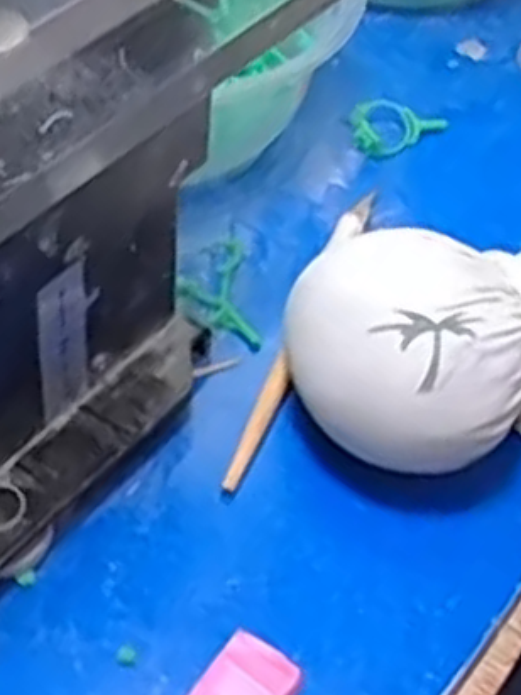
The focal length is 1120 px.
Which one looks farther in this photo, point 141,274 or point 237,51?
point 141,274

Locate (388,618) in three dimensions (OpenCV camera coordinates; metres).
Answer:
(0.030, 0.064, 0.281)

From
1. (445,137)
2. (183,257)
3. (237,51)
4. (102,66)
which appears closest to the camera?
(102,66)

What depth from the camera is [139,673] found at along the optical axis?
10.57 inches

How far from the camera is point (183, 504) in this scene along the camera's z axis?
0.296 m

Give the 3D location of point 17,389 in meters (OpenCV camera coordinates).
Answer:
(-0.058, 0.010, 0.267)

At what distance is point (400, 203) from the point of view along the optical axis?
0.369 meters

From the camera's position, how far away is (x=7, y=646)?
0.886ft

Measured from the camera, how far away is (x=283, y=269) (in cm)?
35.0

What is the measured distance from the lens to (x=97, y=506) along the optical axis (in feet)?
0.962

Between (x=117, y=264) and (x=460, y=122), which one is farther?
(x=460, y=122)

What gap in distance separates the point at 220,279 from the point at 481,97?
5.33 inches

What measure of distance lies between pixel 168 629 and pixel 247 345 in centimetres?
8.9

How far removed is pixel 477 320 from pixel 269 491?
0.071m

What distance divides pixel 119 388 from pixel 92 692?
0.077 metres

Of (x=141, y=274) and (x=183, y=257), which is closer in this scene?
(x=141, y=274)

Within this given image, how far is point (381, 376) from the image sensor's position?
0.275 meters

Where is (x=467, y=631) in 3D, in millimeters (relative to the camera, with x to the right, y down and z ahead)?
(49, 67, 283)

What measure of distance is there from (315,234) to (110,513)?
0.388ft

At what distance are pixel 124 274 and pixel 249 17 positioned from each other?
4.08 inches

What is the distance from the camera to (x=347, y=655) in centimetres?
27.4

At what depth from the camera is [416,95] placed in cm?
40.4

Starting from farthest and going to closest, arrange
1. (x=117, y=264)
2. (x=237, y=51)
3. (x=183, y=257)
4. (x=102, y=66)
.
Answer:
(x=183, y=257) → (x=117, y=264) → (x=237, y=51) → (x=102, y=66)
